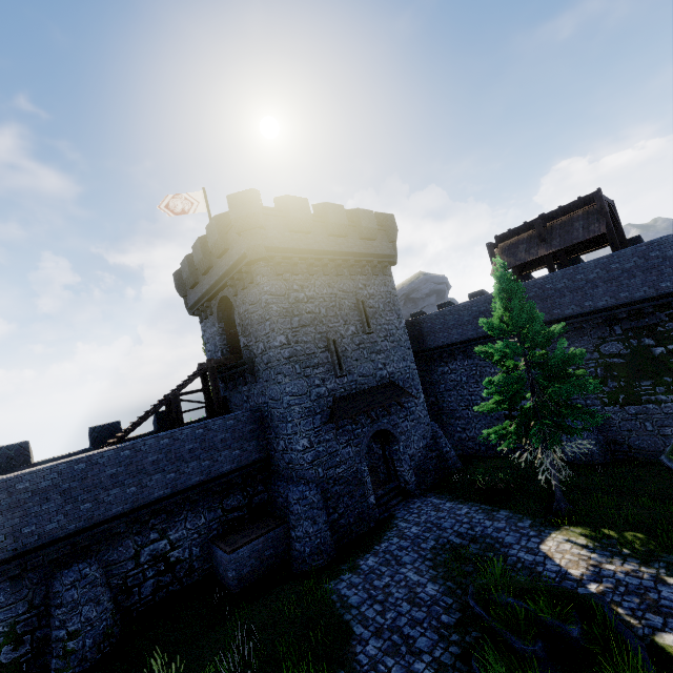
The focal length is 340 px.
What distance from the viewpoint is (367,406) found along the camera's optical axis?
17.8 m

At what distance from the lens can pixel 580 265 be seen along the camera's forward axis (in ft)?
58.5

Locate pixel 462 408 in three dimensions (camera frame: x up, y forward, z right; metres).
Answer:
(-5.27, 24.61, 9.19)

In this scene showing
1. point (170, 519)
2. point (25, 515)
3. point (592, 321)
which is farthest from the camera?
point (592, 321)

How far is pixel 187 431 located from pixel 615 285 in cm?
2201

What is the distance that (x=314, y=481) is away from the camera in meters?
15.5

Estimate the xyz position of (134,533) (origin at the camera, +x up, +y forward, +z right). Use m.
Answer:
(-8.13, 13.87, -8.34)

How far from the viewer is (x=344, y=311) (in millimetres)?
19016

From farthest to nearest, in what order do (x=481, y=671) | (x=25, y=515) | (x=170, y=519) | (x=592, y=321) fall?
(x=592, y=321)
(x=170, y=519)
(x=25, y=515)
(x=481, y=671)

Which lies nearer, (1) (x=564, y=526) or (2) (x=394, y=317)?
(1) (x=564, y=526)

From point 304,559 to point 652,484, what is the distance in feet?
49.9

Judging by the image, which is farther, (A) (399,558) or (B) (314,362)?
(B) (314,362)

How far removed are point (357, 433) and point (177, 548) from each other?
31.2 ft

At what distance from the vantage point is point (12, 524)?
452 inches

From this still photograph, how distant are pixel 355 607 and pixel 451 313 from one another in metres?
18.2

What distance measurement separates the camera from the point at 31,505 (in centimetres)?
1185

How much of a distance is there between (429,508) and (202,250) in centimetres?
1836

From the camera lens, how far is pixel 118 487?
13.5 metres

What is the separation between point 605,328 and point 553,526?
1077 cm

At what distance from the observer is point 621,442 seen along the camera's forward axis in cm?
1780

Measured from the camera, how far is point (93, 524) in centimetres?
1273

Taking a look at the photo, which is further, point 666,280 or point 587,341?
point 587,341

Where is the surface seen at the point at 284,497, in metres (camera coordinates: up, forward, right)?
(-7.65, 15.94, -2.47)
